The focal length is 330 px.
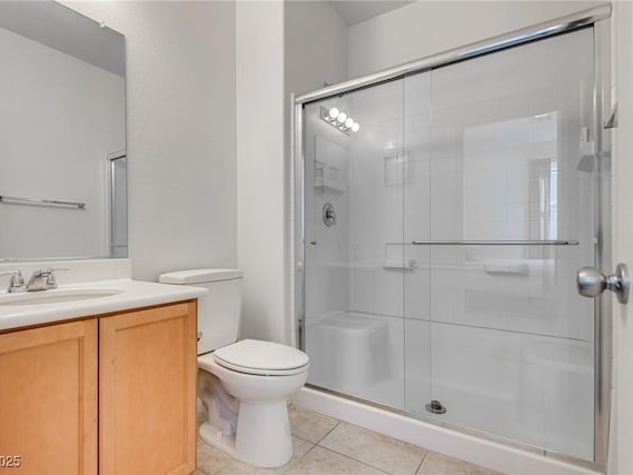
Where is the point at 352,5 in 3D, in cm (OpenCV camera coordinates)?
(26, -171, 246)

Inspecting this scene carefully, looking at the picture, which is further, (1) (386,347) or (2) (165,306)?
(1) (386,347)

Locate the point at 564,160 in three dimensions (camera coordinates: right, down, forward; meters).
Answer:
(1.33, -0.41, 1.81)

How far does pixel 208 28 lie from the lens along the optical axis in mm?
1960

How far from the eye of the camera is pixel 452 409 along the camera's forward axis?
72.6 inches

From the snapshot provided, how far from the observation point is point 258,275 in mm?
2059

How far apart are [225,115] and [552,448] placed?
7.63 feet

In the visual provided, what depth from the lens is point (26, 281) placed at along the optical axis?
48.8 inches

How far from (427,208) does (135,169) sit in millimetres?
1739

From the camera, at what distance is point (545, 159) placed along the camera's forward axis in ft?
6.20

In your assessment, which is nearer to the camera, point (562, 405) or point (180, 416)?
point (180, 416)

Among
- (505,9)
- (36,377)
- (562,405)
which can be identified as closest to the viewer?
(36,377)

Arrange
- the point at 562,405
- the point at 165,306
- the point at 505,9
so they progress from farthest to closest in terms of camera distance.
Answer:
the point at 505,9 > the point at 562,405 > the point at 165,306

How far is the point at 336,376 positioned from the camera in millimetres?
2050

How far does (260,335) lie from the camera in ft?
6.68

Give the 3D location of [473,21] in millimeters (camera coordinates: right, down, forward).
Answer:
(1045, -1438, 2236)

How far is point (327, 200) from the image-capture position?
232 centimetres

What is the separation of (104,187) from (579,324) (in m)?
2.40

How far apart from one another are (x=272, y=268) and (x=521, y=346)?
1527 mm

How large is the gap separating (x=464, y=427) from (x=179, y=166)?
1891 millimetres

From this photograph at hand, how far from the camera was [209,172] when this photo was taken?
6.46ft

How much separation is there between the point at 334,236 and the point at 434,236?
0.67 metres

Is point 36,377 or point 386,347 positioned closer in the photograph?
point 36,377
